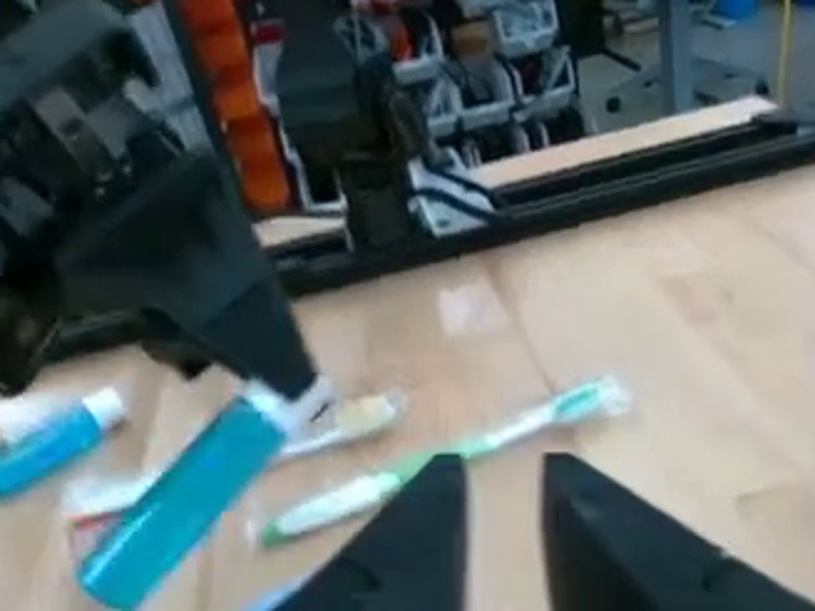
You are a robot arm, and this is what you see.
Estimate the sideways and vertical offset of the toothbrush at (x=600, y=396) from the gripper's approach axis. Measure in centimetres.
Right by 8.0 centimetres, then down by 11.5 centimetres.
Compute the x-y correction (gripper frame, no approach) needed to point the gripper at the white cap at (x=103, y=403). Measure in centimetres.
Left by 21.1 centimetres, then down by 15.3 centimetres.
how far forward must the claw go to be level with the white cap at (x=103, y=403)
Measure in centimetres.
35.8 centimetres.
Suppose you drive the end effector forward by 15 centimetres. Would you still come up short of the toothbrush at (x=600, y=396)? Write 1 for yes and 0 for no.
1
